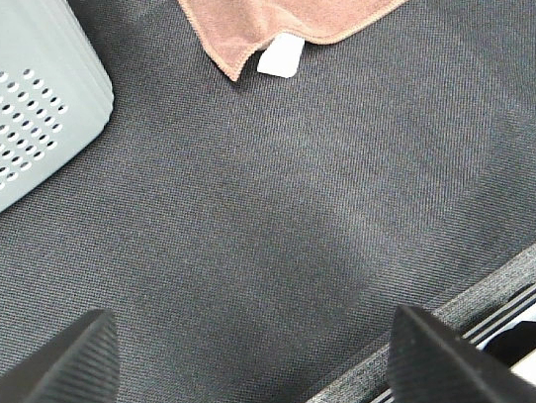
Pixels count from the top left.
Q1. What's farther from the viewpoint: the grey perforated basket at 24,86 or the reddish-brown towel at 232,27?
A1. That would be the reddish-brown towel.

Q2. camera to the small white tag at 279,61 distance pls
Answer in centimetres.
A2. It's 34.6 cm away.

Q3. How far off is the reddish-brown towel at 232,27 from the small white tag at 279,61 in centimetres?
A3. Best guess: 4.8 cm.

